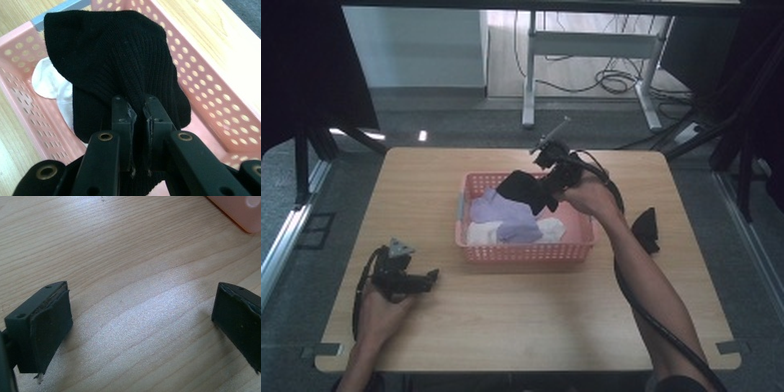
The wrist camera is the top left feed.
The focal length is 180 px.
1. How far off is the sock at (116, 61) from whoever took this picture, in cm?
approximately 9.2 cm
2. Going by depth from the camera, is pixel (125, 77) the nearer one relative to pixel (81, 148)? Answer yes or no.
yes
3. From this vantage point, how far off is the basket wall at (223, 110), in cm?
approximately 23.4 cm
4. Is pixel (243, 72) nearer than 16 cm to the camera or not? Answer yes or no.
no
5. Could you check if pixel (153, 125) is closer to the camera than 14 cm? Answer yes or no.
yes
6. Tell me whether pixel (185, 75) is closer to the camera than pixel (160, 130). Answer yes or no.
no
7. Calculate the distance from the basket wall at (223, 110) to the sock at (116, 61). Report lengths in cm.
approximately 19.3 cm
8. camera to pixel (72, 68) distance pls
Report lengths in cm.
approximately 10.1 cm
